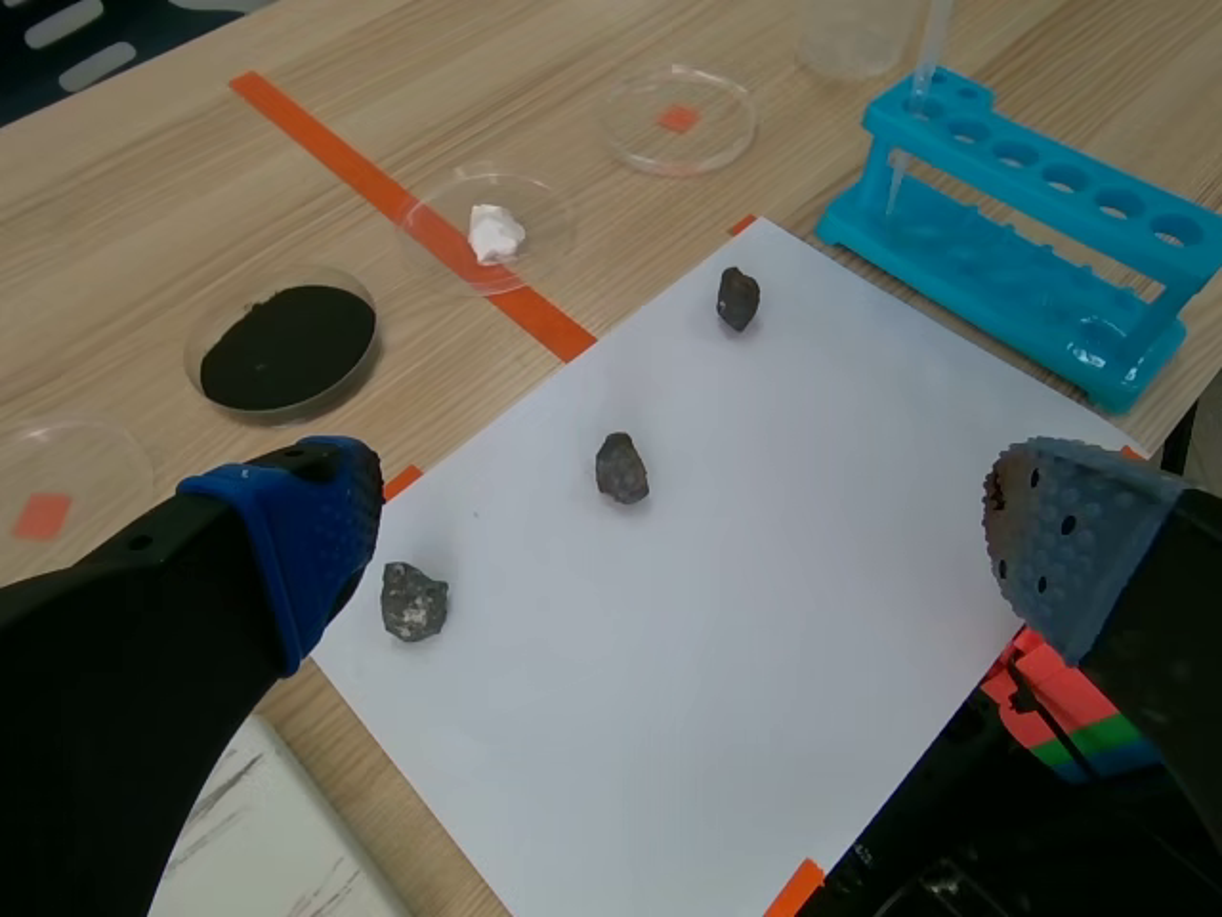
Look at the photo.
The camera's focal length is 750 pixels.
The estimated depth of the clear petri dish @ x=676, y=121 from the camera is 43.8cm.
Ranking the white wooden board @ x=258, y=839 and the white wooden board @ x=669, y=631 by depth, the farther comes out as the white wooden board @ x=669, y=631.
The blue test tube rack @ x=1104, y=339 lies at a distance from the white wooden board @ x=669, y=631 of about 23.1cm.
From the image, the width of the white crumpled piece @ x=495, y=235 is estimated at 2.8cm.
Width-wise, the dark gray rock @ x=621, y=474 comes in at 1.9cm.
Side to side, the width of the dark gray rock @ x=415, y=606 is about 2.3cm.
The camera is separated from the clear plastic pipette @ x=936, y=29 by 29.6cm.
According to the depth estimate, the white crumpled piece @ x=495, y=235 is 37.3cm from the camera.
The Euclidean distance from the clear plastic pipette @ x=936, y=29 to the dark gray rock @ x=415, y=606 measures 30.2cm.
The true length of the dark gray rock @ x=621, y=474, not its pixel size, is 2.7cm.
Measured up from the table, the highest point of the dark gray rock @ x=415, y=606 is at 2.1cm.
